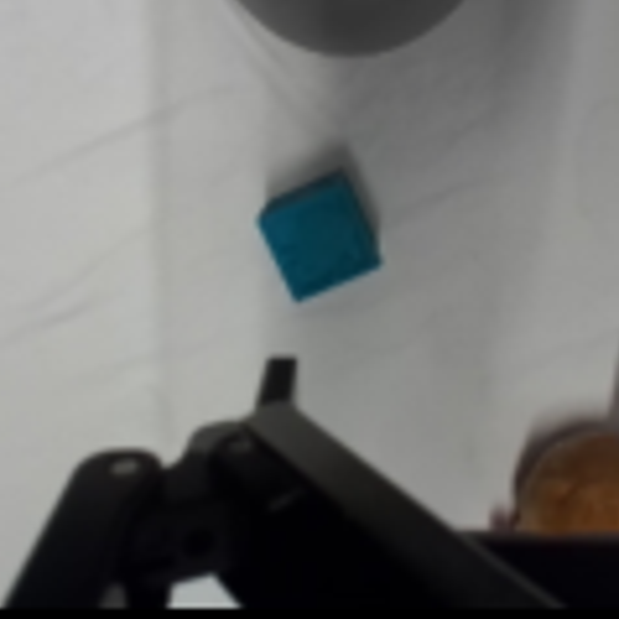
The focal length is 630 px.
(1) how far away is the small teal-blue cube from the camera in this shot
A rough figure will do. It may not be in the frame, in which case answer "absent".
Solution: ~359 mm
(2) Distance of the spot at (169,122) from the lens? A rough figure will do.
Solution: ~389 mm
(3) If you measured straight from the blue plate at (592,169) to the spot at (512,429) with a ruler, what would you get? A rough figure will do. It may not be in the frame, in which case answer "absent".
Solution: absent
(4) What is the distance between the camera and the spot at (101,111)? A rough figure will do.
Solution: ~390 mm
